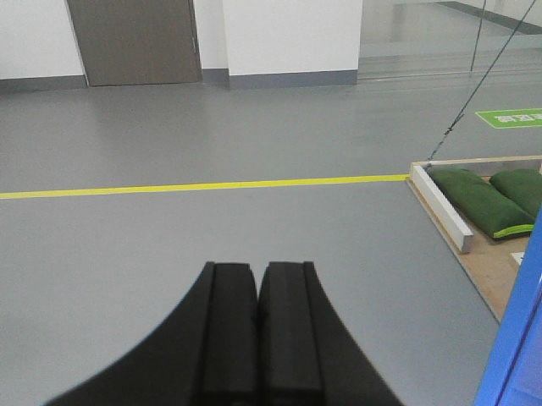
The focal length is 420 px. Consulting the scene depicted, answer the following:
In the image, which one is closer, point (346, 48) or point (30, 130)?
point (30, 130)

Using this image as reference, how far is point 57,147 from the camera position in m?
2.408

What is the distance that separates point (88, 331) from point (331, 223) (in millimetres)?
915

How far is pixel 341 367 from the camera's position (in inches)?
3.56

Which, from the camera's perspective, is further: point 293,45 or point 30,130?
point 293,45

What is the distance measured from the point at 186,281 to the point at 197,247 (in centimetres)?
18.4

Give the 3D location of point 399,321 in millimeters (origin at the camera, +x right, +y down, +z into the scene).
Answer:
(394, 392, 1204)

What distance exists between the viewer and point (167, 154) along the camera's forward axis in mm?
2252

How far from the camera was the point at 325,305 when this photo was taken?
11.7cm

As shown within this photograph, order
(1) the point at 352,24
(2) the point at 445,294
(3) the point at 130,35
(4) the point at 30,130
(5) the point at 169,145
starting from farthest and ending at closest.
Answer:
(3) the point at 130,35 > (1) the point at 352,24 > (4) the point at 30,130 > (5) the point at 169,145 > (2) the point at 445,294

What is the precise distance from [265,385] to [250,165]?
2.012 metres

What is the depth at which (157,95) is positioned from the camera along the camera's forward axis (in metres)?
3.147

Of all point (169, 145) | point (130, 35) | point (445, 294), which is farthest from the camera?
point (130, 35)

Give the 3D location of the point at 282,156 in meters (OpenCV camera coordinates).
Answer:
(0.109, -0.151, 2.167)

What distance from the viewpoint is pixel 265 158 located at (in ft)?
7.049

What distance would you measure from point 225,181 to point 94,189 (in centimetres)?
61.5

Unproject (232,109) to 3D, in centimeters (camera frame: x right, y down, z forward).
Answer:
(-19.4, -50.7, 280.1)

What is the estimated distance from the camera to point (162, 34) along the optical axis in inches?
125.68

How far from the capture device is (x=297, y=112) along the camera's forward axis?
2.674m

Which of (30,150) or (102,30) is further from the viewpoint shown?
(102,30)

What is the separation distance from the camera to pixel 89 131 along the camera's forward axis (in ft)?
8.503

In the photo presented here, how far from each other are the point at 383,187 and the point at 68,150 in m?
1.715

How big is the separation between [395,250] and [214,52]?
234.5cm
